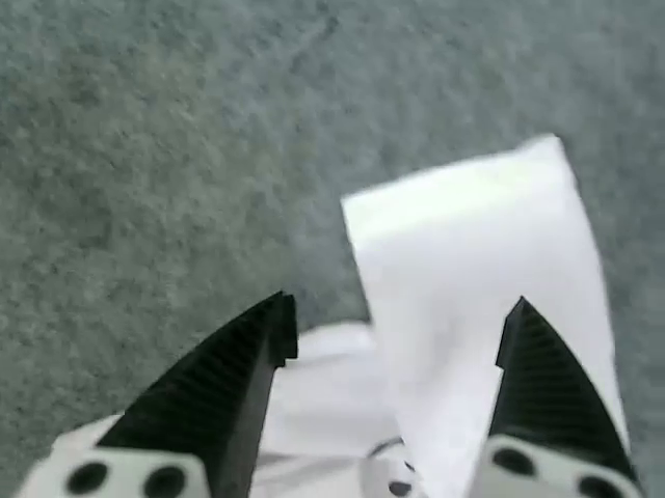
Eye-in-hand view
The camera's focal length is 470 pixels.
- point (91, 183) depth estimate: 163 mm
- point (174, 118) vs point (96, 477) closest: Point (96, 477)
- point (469, 348) z-depth: 186 mm
- point (277, 284) observed depth: 177 mm
